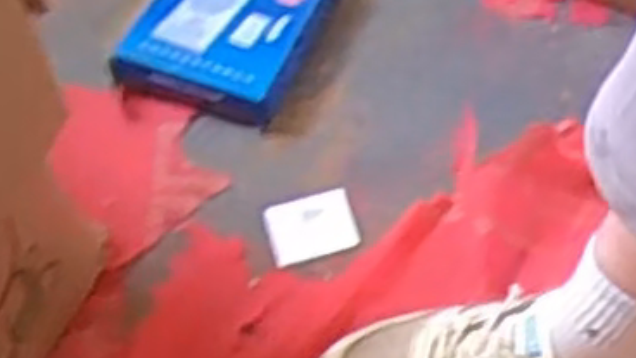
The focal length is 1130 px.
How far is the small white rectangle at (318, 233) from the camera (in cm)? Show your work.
Edge pixels: (268, 241), (354, 217)
Actual size ≈ 6.0 cm
Size in pixels = √((354 - 268)² + (241 - 217)²) = 89 px
Distance from the camera = focal length · actual size / size in pixels = 1130 · 6.0 / 89 = 76.2 cm
